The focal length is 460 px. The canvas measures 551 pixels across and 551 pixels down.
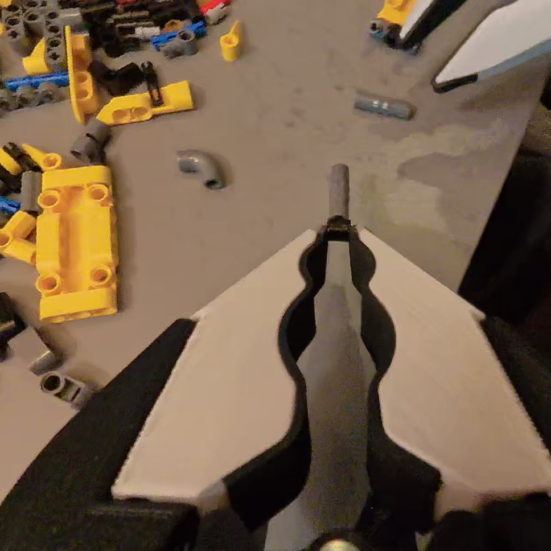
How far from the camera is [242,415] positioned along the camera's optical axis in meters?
0.076

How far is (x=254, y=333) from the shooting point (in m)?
0.093

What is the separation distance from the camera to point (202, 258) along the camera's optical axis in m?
0.175

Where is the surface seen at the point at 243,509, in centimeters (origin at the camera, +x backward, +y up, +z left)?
(-6.9, -3.5, 0.4)

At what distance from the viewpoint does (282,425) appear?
7.3 cm

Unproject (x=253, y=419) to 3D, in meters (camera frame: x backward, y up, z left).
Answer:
(-0.075, -0.023, 0.003)

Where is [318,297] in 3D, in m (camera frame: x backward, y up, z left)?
(-0.167, -0.009, -0.017)

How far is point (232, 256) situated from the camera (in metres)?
0.175

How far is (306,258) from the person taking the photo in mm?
115

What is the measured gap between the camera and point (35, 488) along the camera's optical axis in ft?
0.228

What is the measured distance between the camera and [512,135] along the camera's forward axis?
189 millimetres

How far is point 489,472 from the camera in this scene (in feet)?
0.204
